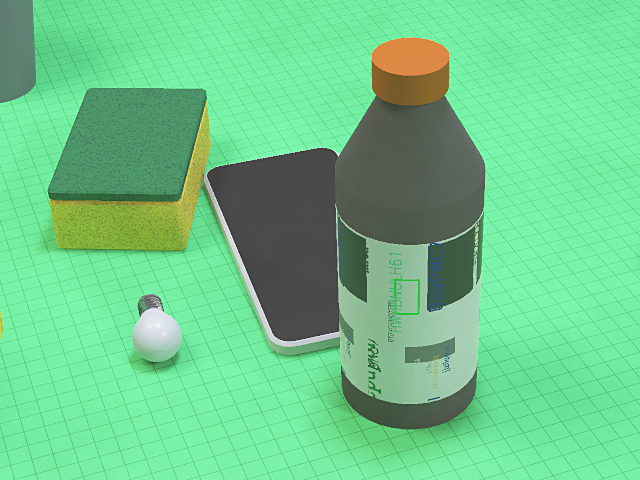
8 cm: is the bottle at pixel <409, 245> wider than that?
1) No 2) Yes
1
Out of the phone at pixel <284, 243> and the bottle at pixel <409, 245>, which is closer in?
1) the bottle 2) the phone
1
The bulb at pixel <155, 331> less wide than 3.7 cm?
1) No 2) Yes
2
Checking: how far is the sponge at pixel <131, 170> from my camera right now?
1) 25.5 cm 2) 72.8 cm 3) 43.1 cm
2
